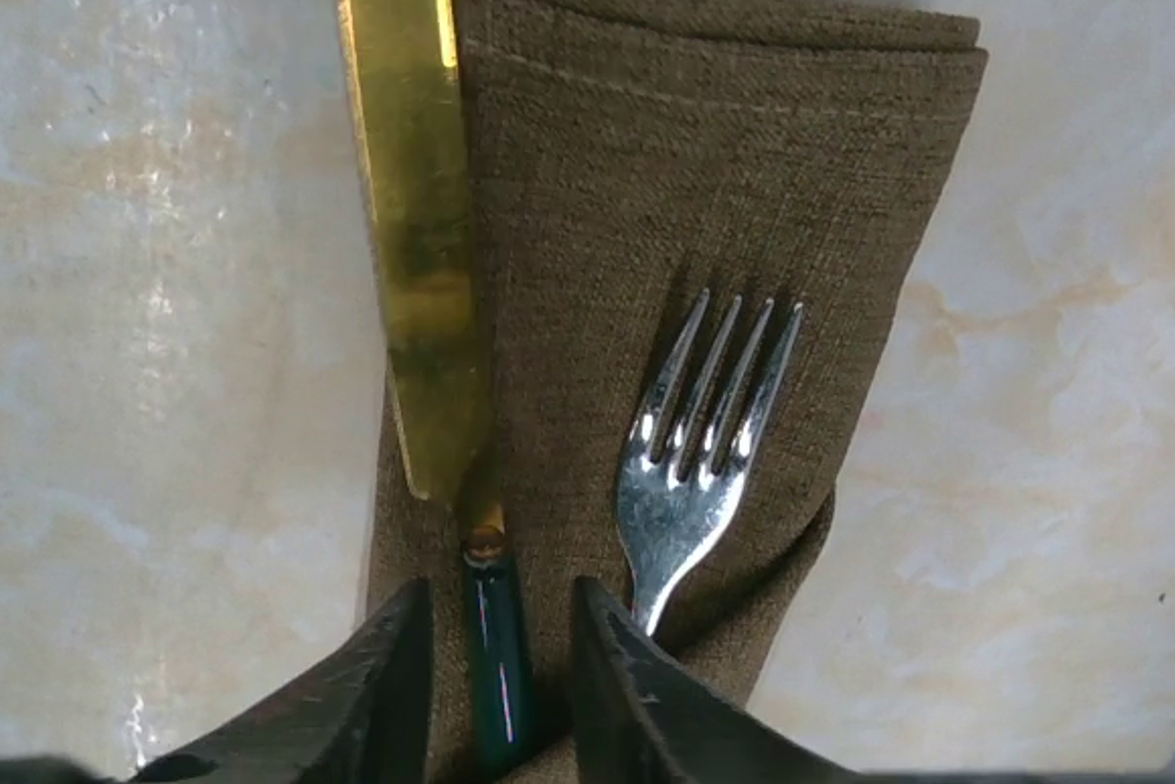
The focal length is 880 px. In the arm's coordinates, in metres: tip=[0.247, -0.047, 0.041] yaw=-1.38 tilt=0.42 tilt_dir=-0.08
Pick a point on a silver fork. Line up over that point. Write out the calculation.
Silver fork: pixel (683, 487)
Spot straight below the gripper: (496, 562)
Gap right in the image ≈ 0.033 m
Gap up in the image ≈ 0.014 m
Image right, in the arm's axes = (cos(yaw), sin(yaw)) = (cos(-1.38), sin(-1.38)) = (0.190, -0.982)
Image up, in the arm's axes = (-sin(yaw), cos(yaw)) = (0.982, 0.190)
Move = gap right * image right + gap up * image up = 0.033 * (0.190, -0.982) + 0.014 * (0.982, 0.190) = (0.020, -0.030) m
New position = tip + move = (0.247, -0.047) + (0.020, -0.030) = (0.267, -0.077) m
Distance to move = sqrt(0.020^2 + (-0.030)^2) = 0.036 m
Lined up to begin with (within 0.02 m)? 0.036 >= 0.02, so no
